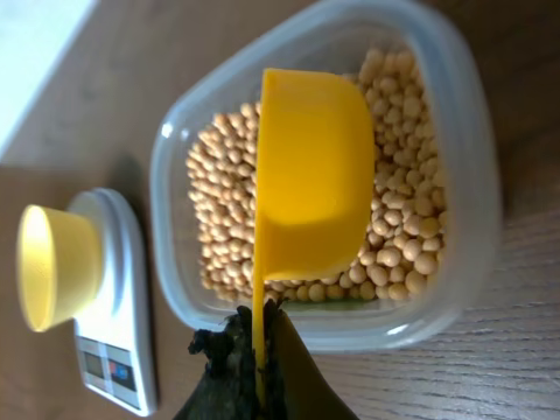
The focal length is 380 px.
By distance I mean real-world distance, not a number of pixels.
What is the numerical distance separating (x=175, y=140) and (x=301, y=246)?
12.5 centimetres

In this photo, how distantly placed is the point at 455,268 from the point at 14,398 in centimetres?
98.1

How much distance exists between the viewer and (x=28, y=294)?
1.221ft

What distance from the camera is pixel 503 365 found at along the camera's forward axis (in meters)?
0.158

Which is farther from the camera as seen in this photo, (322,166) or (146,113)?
(146,113)

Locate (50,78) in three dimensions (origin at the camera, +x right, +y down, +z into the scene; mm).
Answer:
(-391, -224, 610)

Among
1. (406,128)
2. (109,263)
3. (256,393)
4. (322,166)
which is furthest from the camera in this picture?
(109,263)

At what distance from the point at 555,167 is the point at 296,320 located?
0.112 metres

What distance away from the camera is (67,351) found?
1.707ft

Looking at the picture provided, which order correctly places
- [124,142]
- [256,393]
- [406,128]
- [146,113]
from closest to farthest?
[256,393], [406,128], [146,113], [124,142]

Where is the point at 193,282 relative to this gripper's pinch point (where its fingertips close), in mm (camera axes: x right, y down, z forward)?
(-38, 4, 103)

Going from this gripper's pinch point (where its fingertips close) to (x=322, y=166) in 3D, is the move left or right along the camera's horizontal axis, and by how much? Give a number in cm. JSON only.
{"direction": "right", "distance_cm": 2.0}

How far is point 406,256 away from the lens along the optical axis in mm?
133

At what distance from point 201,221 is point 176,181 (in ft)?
0.088

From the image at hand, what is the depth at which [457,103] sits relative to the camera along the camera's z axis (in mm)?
103

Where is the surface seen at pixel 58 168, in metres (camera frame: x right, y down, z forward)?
(-0.347, -0.065, 0.564)

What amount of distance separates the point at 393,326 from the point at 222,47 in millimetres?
244

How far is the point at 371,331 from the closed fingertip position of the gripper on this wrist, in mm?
43

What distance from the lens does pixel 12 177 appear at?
2.662 feet

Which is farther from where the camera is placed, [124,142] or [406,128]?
[124,142]

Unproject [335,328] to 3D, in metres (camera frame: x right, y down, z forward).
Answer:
(0.018, 0.040, 0.129)

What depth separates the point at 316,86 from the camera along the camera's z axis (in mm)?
108

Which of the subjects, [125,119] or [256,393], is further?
[125,119]

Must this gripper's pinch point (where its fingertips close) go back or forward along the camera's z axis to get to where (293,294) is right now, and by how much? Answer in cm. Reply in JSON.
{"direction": "forward", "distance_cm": 6.9}

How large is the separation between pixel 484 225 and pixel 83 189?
500mm

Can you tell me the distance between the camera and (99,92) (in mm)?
451

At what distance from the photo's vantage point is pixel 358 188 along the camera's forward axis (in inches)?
4.17
